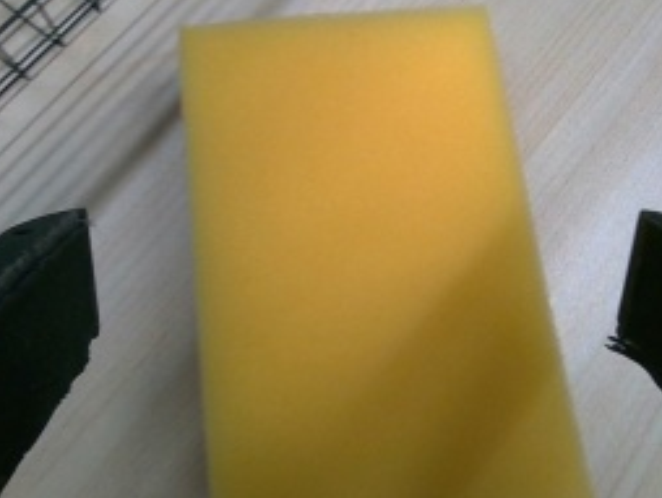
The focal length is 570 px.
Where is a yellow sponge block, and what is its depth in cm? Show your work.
Pixel: (387, 395)
Endpoints: (198, 276), (536, 254)
Size in the image = √((536 − 198)² + (276 − 254)²) = 339 px
Real size ≈ 6.6 cm
Depth = focal length × real size ÷ size in the image = 570 × 6.6 ÷ 339 = 11.1 cm
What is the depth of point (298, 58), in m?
0.118
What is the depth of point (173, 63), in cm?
15.0
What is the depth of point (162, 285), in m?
0.138
